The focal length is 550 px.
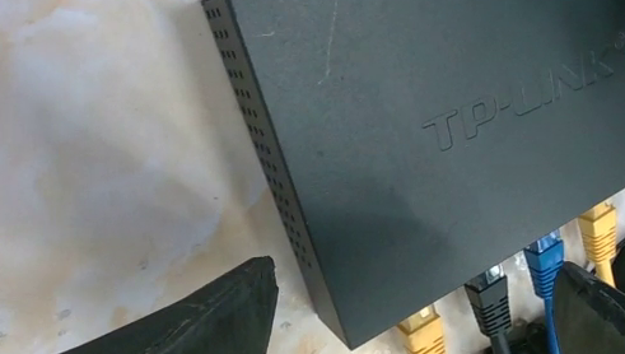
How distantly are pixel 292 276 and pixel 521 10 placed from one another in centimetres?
10.5

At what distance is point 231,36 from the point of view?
5.25 inches

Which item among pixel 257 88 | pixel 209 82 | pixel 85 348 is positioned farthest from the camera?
pixel 209 82

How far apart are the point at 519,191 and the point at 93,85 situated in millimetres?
123

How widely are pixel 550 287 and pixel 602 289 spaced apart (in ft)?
0.30

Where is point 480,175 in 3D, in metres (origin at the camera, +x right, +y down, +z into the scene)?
(0.050, -0.001, 0.160)

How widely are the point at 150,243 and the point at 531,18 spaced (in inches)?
4.91

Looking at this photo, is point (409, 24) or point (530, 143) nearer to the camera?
point (409, 24)

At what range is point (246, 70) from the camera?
0.13 meters

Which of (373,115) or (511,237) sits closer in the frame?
(373,115)

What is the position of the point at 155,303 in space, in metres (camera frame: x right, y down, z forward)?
(-0.042, 0.035, 0.159)

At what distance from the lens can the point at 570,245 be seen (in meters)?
0.22

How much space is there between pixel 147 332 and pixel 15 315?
2.54 inches

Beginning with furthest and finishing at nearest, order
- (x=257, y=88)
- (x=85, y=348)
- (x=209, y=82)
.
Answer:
(x=209, y=82) > (x=257, y=88) > (x=85, y=348)

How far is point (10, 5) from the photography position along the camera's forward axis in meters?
0.13

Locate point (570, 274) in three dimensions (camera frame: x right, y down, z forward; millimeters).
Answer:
(62, 23, 124)

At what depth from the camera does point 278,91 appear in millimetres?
132

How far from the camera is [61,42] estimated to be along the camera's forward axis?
0.454 feet

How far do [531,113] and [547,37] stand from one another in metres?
0.02

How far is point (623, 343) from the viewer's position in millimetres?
89

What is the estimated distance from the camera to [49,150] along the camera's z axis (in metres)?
0.14

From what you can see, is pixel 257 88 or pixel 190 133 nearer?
pixel 257 88

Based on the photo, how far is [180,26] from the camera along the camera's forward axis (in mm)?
147
